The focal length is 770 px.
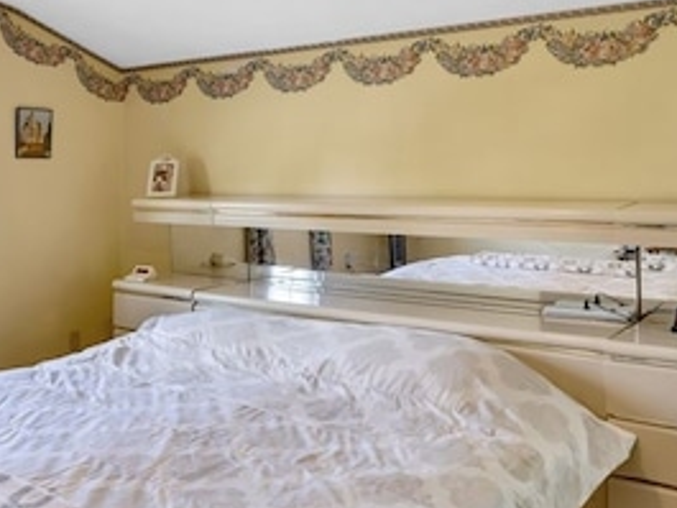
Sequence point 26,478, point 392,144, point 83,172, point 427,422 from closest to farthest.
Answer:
point 26,478
point 427,422
point 392,144
point 83,172

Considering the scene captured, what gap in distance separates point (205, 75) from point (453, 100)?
5.37 ft

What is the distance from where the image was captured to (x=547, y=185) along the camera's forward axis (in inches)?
135

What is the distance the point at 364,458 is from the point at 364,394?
0.60 m

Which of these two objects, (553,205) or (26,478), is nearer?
(26,478)

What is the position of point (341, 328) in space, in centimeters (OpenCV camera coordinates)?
(1, 30, 325)

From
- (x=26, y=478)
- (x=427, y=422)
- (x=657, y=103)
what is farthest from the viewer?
(x=657, y=103)

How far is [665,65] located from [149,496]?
2510 millimetres

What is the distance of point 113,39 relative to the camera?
4409mm

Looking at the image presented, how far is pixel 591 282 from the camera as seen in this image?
3266 millimetres

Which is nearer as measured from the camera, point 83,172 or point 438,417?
point 438,417

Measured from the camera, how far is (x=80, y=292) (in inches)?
188

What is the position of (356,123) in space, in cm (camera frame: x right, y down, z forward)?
(9, -69, 396)

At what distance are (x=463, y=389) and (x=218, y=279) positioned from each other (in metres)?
2.00

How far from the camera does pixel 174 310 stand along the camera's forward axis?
4096mm

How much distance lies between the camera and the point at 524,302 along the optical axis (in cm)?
344

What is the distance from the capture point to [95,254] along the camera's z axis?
487cm

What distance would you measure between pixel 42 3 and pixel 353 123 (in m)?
1.84

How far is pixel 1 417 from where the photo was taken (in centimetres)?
257

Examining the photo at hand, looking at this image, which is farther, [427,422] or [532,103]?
[532,103]

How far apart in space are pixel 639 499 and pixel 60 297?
11.0 ft

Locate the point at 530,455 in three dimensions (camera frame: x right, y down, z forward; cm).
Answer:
(56, 58, 235)

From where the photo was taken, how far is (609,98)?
323cm
